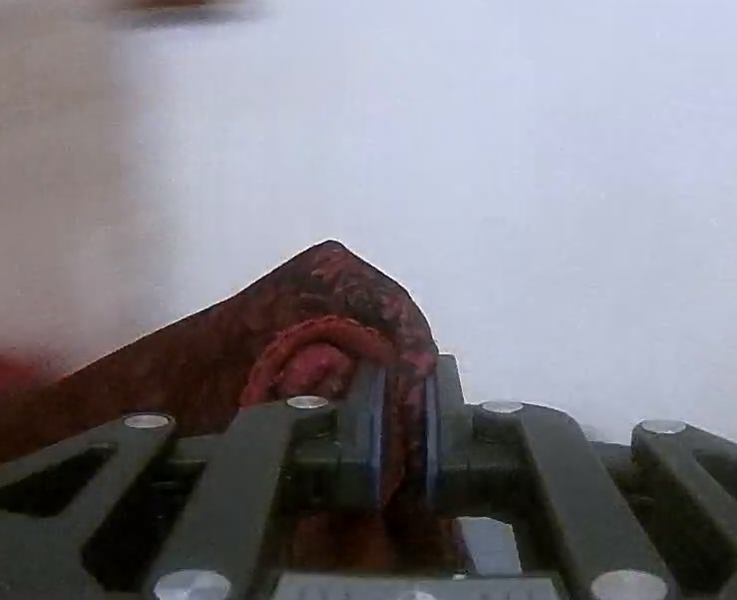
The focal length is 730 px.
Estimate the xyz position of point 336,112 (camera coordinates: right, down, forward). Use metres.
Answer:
(-0.021, -0.121, 0.476)

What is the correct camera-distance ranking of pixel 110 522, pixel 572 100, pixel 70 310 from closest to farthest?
pixel 110 522
pixel 572 100
pixel 70 310

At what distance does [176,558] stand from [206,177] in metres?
0.460

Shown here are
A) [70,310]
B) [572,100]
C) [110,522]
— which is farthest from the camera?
[70,310]

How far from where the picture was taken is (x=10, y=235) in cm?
51.2

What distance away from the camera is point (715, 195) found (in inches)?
18.99

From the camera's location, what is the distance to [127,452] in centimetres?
8.4

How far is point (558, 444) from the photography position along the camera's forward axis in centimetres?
8.8

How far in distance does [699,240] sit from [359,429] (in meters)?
0.465

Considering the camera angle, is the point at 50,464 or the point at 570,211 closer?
the point at 50,464

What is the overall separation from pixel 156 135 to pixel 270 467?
448 millimetres

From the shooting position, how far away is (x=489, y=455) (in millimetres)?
95

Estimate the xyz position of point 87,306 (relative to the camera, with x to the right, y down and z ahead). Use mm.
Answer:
(-208, 9, 531)

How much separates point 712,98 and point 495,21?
0.157 metres

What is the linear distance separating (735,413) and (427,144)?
0.341 m

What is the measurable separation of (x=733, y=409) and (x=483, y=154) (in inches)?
11.99

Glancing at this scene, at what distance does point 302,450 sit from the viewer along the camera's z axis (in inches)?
3.74

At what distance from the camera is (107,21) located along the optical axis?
1.452ft

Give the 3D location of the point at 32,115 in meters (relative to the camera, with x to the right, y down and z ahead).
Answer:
(-0.234, -0.121, 0.470)

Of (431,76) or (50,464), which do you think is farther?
(431,76)

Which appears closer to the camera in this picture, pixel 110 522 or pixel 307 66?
pixel 110 522

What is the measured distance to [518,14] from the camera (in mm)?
438

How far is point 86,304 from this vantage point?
53.0 centimetres
